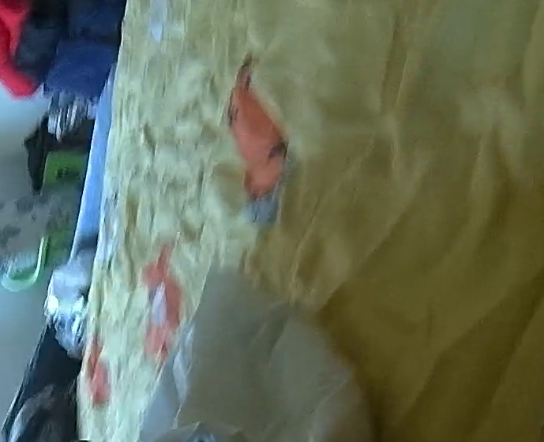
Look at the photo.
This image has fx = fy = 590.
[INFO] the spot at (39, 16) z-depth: 138 cm
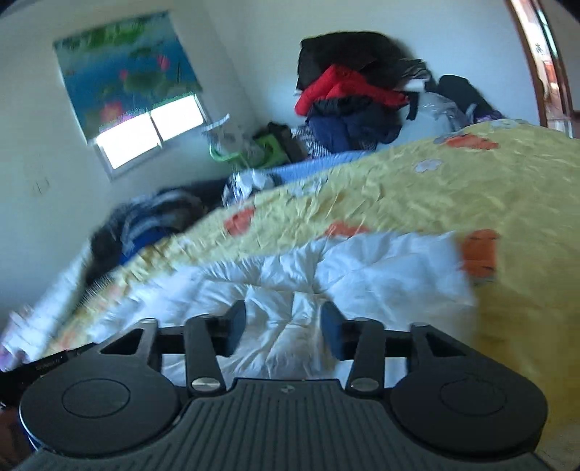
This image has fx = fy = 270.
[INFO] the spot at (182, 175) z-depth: 221 cm
